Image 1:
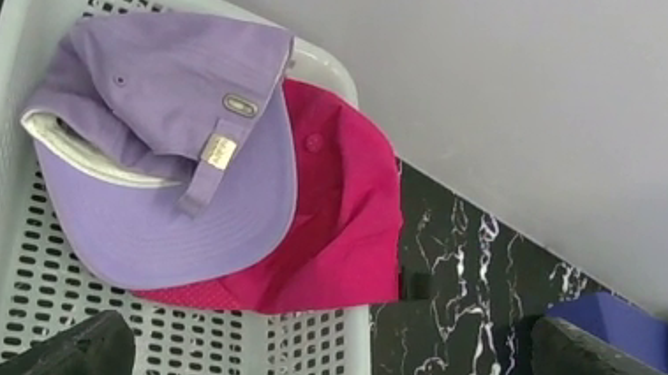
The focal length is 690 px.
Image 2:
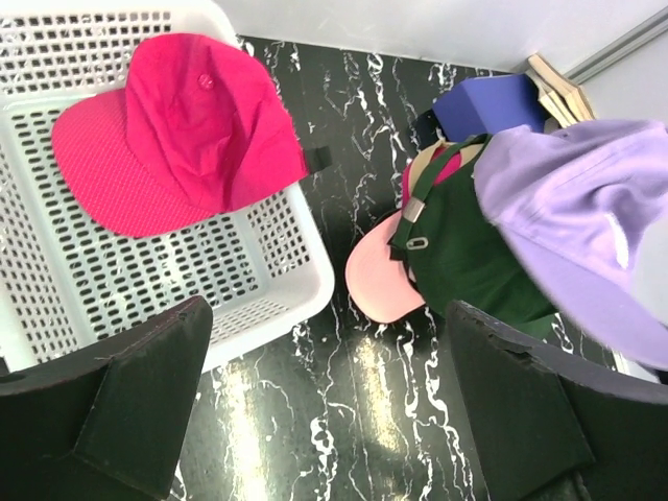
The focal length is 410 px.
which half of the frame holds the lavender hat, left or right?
right
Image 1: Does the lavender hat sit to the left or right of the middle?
left
